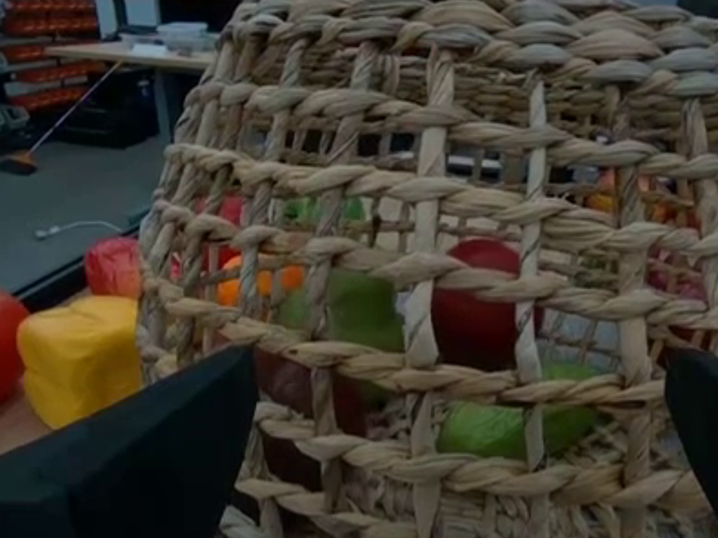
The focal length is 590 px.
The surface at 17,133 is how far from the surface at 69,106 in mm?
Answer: 379
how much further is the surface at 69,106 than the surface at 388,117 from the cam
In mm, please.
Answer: 3902
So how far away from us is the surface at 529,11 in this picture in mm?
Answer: 154
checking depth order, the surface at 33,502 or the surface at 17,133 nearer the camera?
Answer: surface at 33,502
